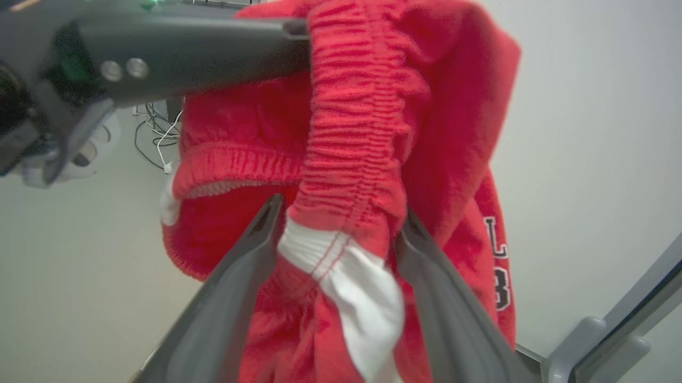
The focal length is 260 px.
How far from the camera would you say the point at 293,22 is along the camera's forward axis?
2.70 inches

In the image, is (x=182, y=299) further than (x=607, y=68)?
Yes

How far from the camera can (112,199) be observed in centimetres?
92.3

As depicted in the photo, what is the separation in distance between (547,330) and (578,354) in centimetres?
7.7

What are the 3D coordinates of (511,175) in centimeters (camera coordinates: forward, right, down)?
(50.8, 34.3, -2.8)

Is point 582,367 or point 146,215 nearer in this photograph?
point 582,367

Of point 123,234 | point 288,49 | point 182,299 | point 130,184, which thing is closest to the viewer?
point 288,49

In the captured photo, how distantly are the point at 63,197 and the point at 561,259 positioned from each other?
58.41 inches

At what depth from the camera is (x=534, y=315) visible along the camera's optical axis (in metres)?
0.566

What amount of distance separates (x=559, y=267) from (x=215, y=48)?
683 mm

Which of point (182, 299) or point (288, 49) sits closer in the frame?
point (288, 49)

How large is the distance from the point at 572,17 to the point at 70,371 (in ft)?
3.673

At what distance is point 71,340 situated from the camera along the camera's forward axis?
51.2cm

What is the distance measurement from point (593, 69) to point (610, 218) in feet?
0.858

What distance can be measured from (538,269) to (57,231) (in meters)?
1.294

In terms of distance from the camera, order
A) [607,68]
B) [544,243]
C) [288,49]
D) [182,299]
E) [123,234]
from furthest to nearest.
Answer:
1. [123,234]
2. [182,299]
3. [544,243]
4. [607,68]
5. [288,49]

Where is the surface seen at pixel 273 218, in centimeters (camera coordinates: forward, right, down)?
(8.8, -2.2, 1.0)

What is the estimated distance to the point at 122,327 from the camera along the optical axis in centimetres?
55.6

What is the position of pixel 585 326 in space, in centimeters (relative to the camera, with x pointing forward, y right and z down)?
(51.1, 51.4, 28.7)

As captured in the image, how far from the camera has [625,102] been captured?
38.9cm

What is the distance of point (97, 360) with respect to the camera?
48.9 centimetres

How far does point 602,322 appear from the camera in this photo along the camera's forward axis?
0.494 m

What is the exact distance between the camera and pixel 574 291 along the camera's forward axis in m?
0.508
